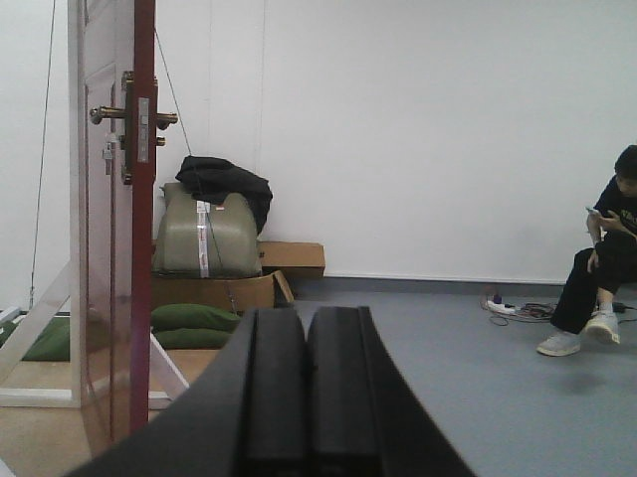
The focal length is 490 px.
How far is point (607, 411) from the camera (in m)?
2.019
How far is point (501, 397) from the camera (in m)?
2.103
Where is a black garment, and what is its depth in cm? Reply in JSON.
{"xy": [615, 270], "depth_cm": 239.8}
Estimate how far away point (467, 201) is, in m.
3.443
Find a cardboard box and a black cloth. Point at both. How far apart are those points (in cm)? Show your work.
Cardboard box: pixel (297, 258), depth ≈ 312.5 cm
Black cloth: pixel (209, 178), depth ≈ 299.3 cm
Offset across the image ≈ 72.9 cm
Depth offset = 312.5 − 299.3 = 13.2 cm
Straight-line distance = √(offset across the image² + depth offset²) = √(72.9² + 13.2²) = 74.1 cm
